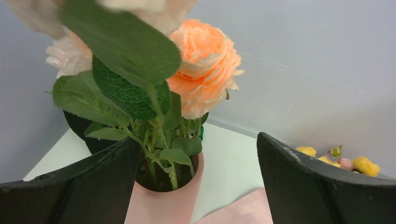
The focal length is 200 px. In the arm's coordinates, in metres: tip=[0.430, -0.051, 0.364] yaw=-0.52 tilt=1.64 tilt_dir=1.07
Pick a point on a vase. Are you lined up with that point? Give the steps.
Vase: pixel (160, 205)
Spot straight below the gripper: (182, 184)
Offset right in the image ≈ -0.020 m
Offset up in the image ≈ -0.018 m
Image right, in the arm's axes = (cos(yaw), sin(yaw)) = (cos(-0.52), sin(-0.52)) = (0.868, -0.497)
Image up, in the arm's axes = (-sin(yaw), cos(yaw)) = (0.497, 0.868)
Move = offset right × image right + offset up × image up = -0.020 × (0.868, -0.497) + (-0.018) × (0.497, 0.868) = (-0.026, -0.006) m
Goal = tip + move = (0.430, -0.051) + (-0.026, -0.006) = (0.404, -0.057) m
Length of the move = √((-0.026)² + (-0.006)²) = 0.027 m
Lined up (within 0.02 m)? 0.027 ≥ 0.02, so no
